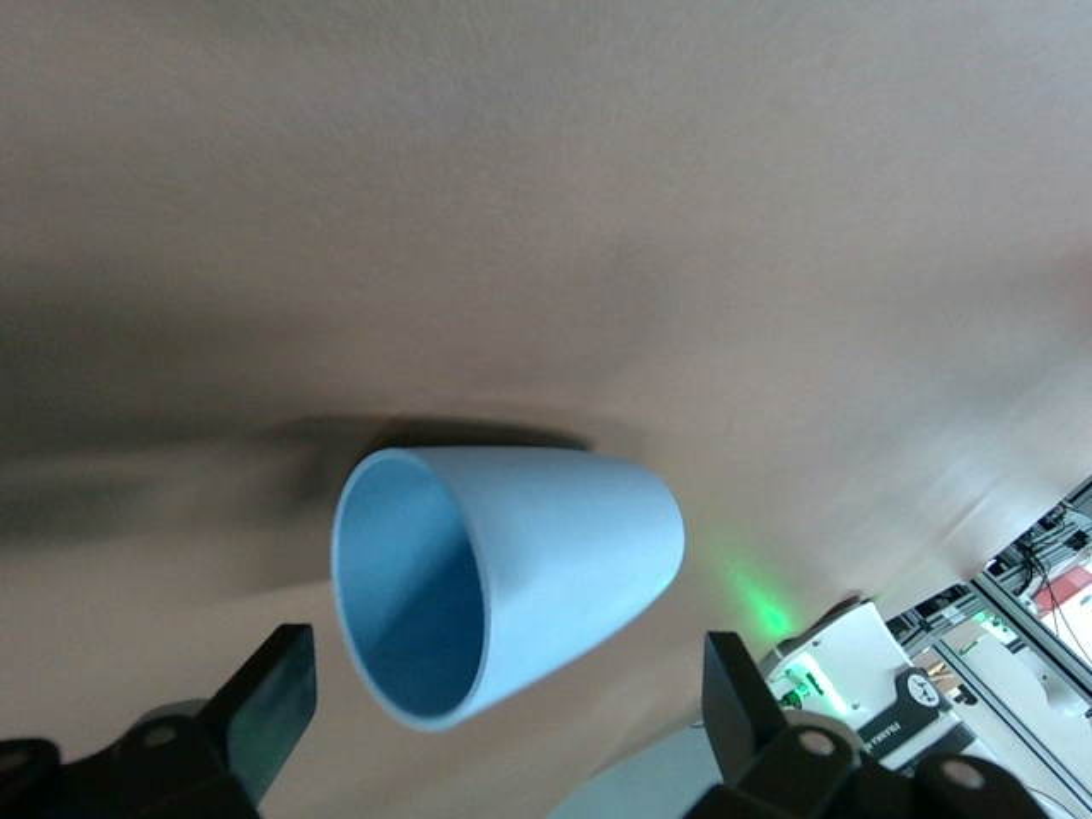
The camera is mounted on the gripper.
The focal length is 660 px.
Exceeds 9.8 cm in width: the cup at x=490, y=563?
nope
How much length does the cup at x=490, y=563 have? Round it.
around 11 cm
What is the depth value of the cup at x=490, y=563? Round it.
around 16 cm
